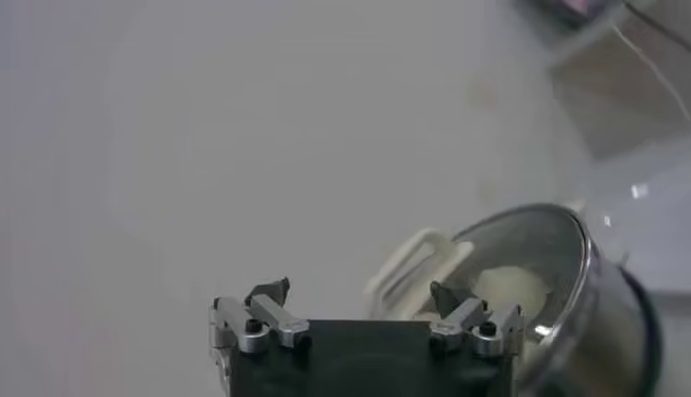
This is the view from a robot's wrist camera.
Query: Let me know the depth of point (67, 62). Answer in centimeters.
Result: Looks like 63.4 centimeters.
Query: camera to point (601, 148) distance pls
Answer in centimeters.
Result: Close to 88.1 centimeters.
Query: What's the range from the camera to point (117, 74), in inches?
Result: I'd say 25.5 inches.
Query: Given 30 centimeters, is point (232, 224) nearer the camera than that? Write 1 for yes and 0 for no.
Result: 0
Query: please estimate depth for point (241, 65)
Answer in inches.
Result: About 27.6 inches.
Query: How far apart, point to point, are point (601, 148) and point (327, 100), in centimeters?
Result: 69.7 centimeters
